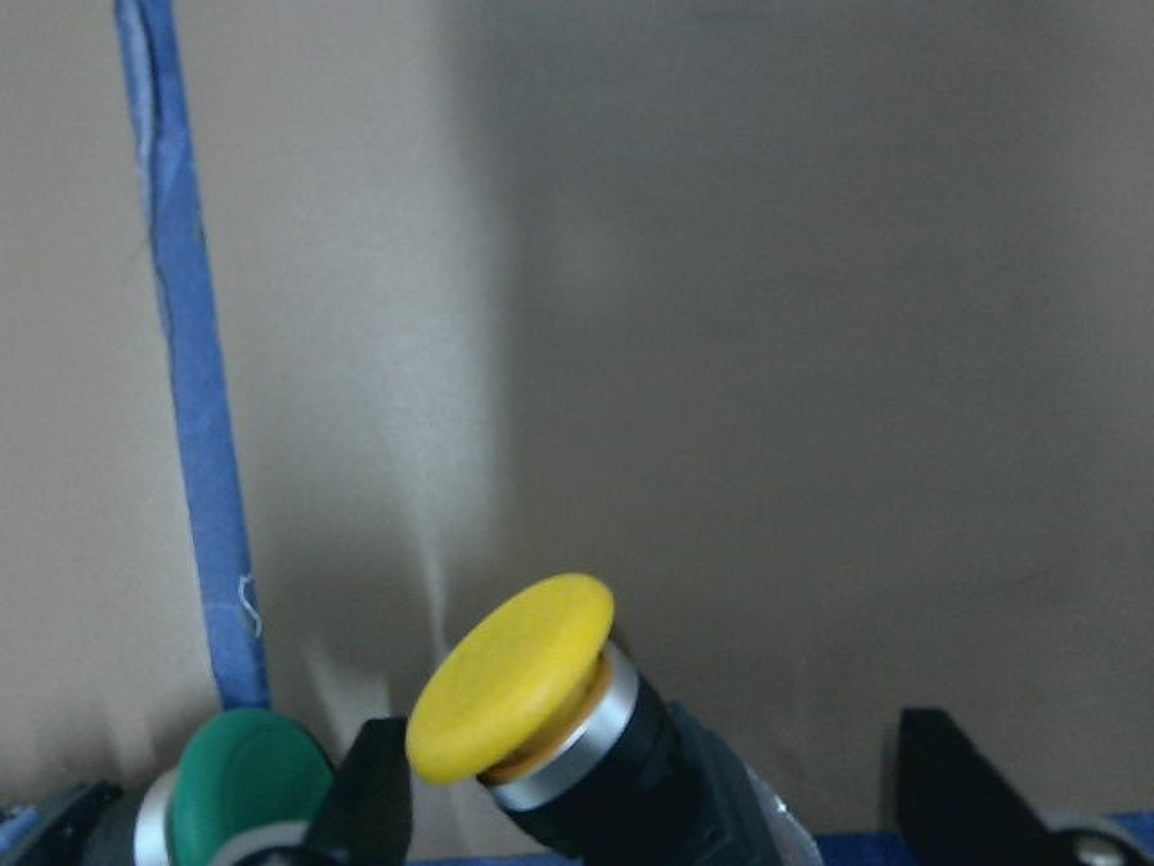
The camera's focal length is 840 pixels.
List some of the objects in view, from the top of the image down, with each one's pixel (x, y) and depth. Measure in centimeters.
- blue tape strip: [145, 27]; 14.0 cm
- yellow push button: [520, 679]; 11.9 cm
- green push button: [247, 769]; 13.9 cm
- blue tape strip: [15, 829]; 14.2 cm

